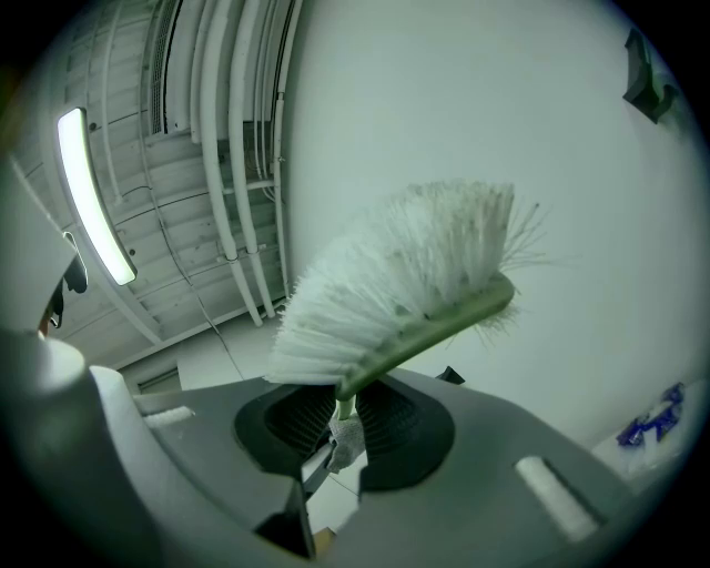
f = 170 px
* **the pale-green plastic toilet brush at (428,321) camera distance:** 65 mm
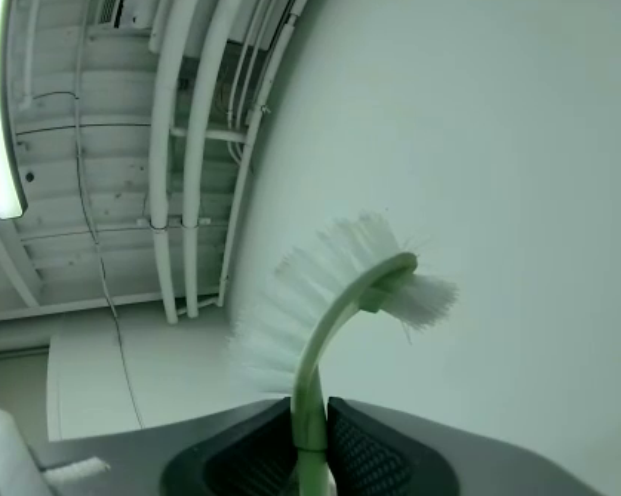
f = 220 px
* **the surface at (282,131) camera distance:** 972 mm
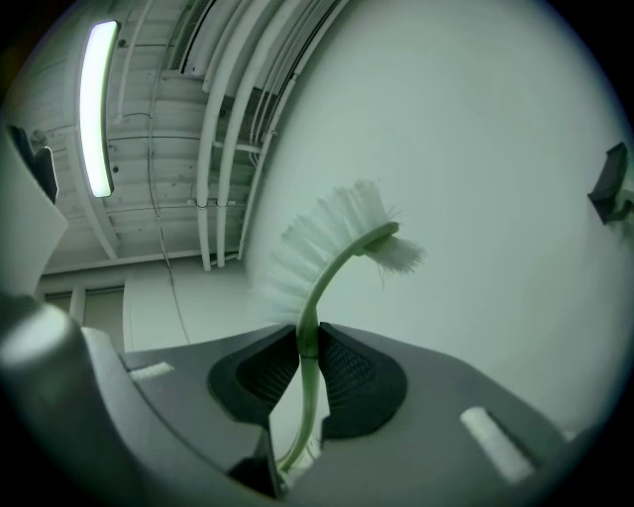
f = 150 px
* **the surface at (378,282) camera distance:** 522 mm
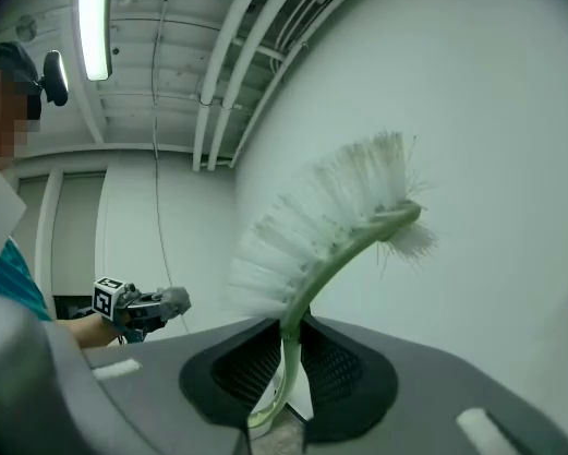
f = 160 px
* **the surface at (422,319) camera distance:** 340 mm
